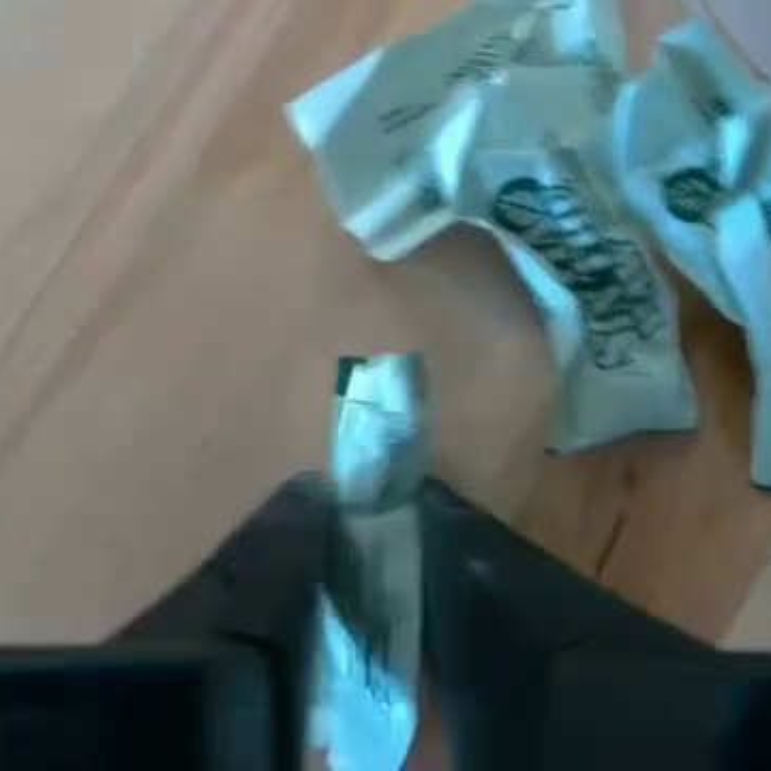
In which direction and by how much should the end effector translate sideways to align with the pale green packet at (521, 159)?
Right: 0.022 meters
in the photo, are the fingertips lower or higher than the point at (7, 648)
Higher
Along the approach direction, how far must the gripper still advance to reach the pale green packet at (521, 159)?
~0.012 meters
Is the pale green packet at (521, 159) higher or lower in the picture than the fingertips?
Higher
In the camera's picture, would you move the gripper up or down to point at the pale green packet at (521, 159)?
Up
